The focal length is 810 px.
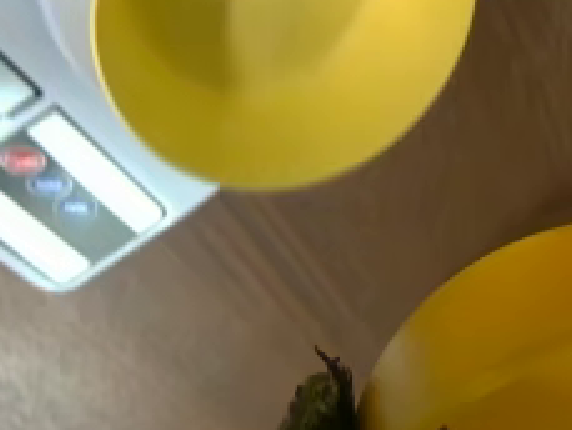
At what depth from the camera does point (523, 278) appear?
0.296 ft

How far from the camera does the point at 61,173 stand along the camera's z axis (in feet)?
1.027

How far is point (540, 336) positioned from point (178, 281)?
0.317 m

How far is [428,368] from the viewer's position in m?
0.085

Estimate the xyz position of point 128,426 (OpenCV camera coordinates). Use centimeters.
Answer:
(-7.7, 10.4, 43.0)

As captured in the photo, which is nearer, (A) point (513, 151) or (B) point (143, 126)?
(B) point (143, 126)

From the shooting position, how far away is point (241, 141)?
276mm

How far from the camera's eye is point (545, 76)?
15.65 inches

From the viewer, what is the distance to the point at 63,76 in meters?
0.288

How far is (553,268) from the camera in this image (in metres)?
0.089

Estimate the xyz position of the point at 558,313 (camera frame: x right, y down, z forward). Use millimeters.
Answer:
(28, 10, 82)

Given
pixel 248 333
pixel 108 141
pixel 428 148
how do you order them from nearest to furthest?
pixel 108 141 → pixel 428 148 → pixel 248 333

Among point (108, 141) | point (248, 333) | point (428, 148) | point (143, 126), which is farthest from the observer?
point (248, 333)

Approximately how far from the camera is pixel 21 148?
0.303m

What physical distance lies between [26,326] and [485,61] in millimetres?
240

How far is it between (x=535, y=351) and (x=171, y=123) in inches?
7.70

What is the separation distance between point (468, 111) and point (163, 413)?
0.712 ft

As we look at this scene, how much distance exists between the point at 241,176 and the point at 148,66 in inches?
1.79

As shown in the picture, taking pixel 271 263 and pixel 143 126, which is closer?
pixel 143 126

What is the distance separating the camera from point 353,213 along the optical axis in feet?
1.320

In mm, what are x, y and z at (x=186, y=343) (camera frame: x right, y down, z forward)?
(-47, 61, 411)

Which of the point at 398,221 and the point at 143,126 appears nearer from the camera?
the point at 143,126

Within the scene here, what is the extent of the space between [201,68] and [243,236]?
123 millimetres
